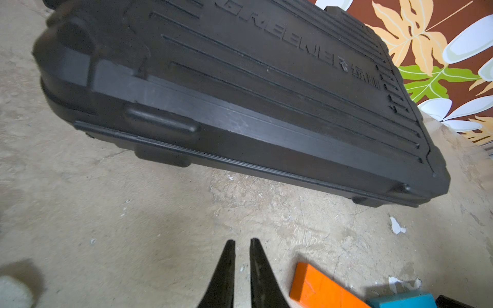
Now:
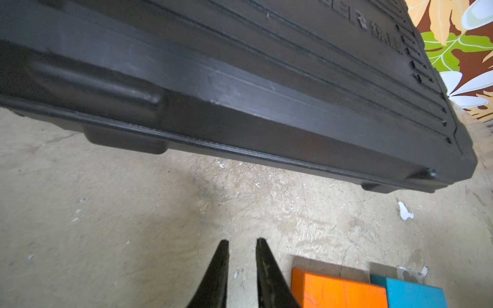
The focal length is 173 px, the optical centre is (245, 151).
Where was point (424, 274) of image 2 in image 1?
[416, 286]
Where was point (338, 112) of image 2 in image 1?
[319, 137]
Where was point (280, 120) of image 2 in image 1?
[276, 143]
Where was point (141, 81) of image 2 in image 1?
[186, 118]
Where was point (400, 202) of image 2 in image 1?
[391, 217]
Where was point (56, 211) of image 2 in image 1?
[110, 208]
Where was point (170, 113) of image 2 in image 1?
[200, 138]
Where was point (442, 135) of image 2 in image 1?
[414, 156]
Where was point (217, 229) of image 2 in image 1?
[227, 229]
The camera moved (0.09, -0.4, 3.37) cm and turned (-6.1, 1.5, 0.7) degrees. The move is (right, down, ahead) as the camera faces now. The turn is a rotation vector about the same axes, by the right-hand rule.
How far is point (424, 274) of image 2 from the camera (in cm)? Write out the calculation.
Match in image 1: (416, 286)
Lens distortion: small, but non-square pixels can throw off triangulation
Depth by eye ≈ 19.8 cm
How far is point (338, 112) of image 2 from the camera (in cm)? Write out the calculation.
Match in image 1: (319, 137)
Lens distortion: small
Corrected for the turn = (319, 137) rotated by (6.1, -1.5, -0.7) degrees = (314, 118)
Parallax in x = 314 − 338 = -24 px
Pixels from centre = 314 − 245 = 69 px
Depth = (focal length × move right − pixels from centre × move ahead) ÷ parallax = (173 × 0.09 − 69 × 3.37) ÷ (-24) = (15.57 − 232.53) ÷ (-24) = -216.96 ÷ (-24) = 9.0 cm
